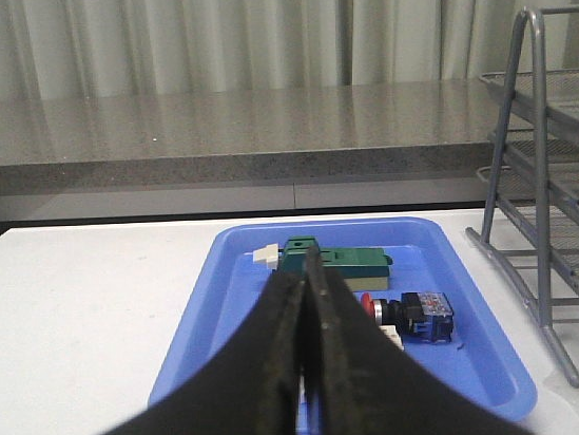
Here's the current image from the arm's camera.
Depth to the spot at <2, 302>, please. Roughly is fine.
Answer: 0.57 metres
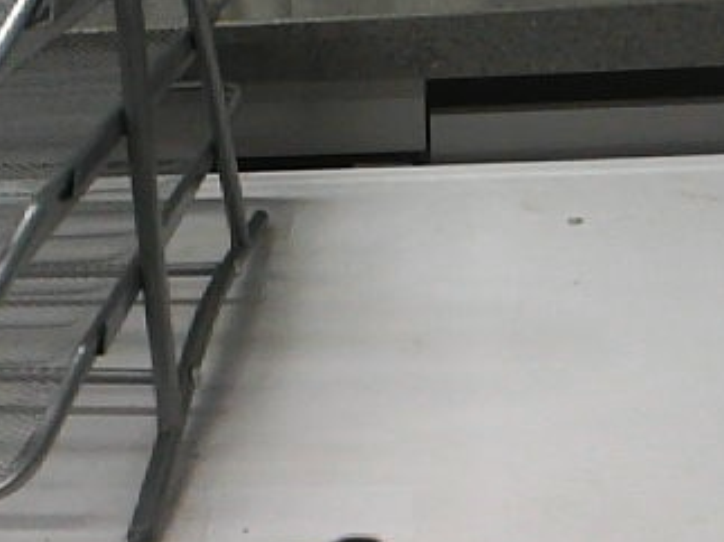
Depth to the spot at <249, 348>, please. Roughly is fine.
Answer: 0.51 metres
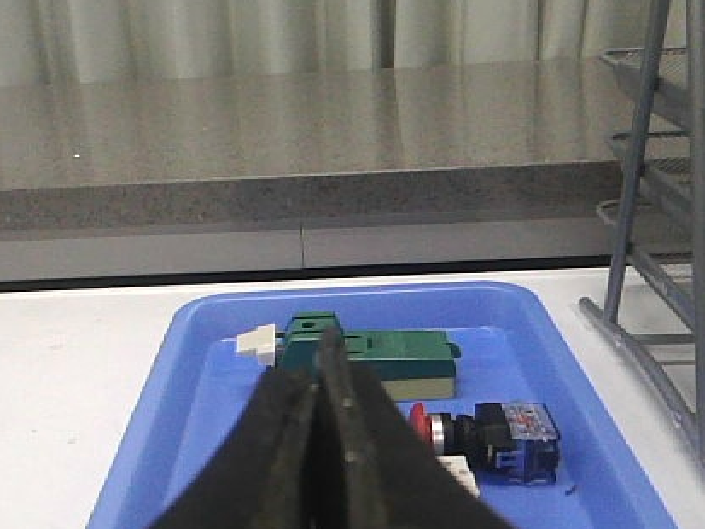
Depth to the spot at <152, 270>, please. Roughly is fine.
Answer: 0.74 metres
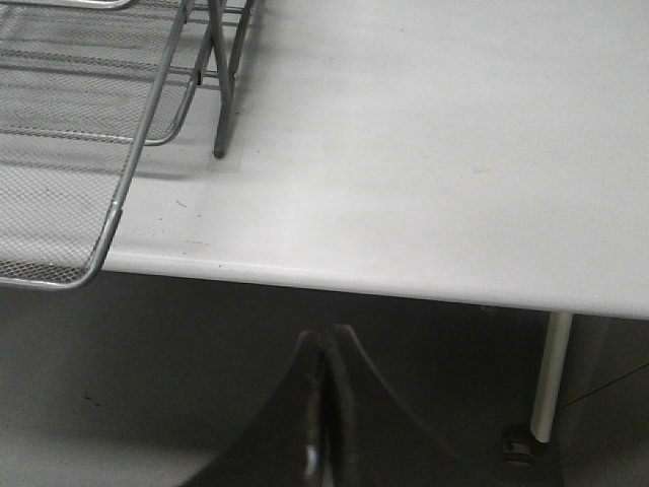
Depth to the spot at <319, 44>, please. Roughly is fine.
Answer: 0.55 metres
